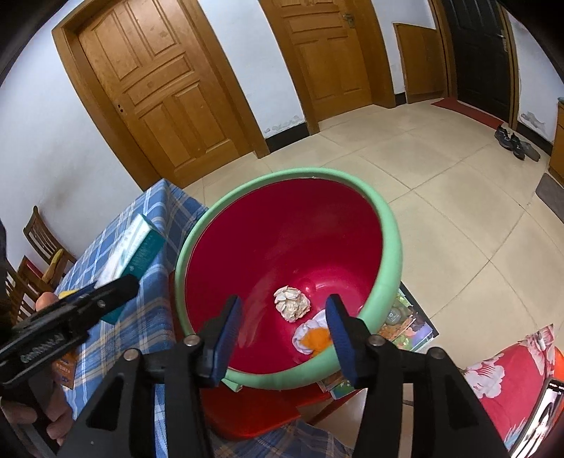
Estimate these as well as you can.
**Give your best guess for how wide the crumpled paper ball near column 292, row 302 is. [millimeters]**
69

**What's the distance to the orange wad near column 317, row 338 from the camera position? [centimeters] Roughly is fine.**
31

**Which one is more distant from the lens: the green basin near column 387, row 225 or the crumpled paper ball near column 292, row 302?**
crumpled paper ball

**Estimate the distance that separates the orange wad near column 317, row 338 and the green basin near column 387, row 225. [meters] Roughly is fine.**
0.23

